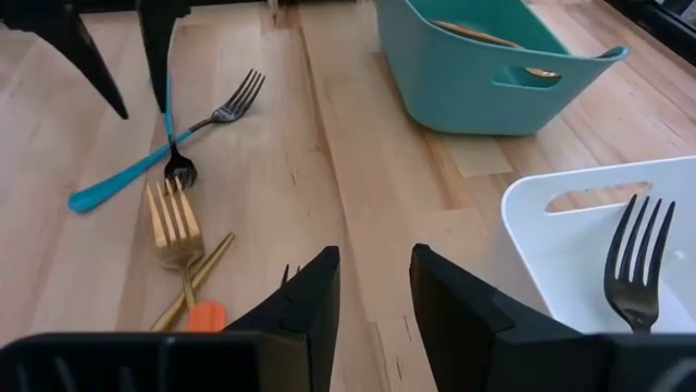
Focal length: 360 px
Input: Does the blue-handled fork near (85, 199) sit on the left-hand side of the gripper in this picture? Answer yes or no.
Output: Yes
Input: How much left-right adjustment before the fingers are lined up with the dark metal fork near (629, 292) in meters?
Output: Right: 0.139 metres
Input: How far must the end effector move forward until its tips are level with the dark metal fork near (629, 292) in meters?
Output: 0.059 metres
